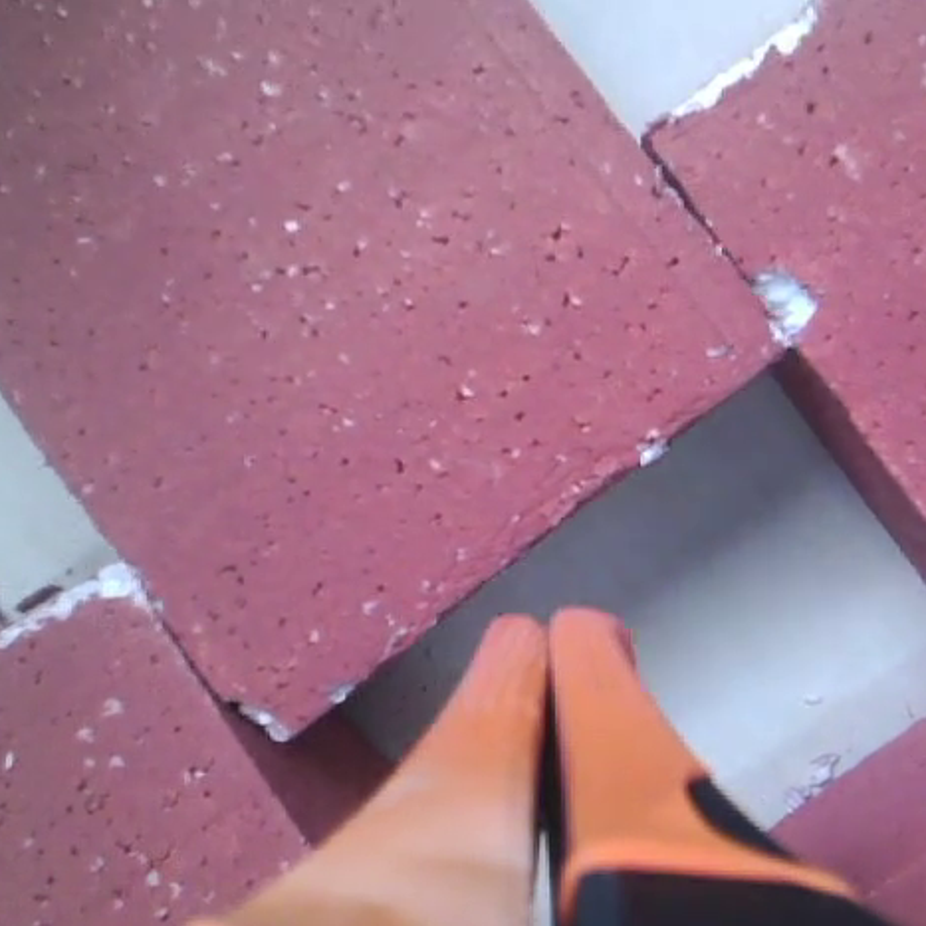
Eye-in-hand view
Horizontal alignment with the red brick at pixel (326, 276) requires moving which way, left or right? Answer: left
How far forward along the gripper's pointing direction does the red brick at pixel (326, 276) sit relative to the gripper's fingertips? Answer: about 73 millimeters
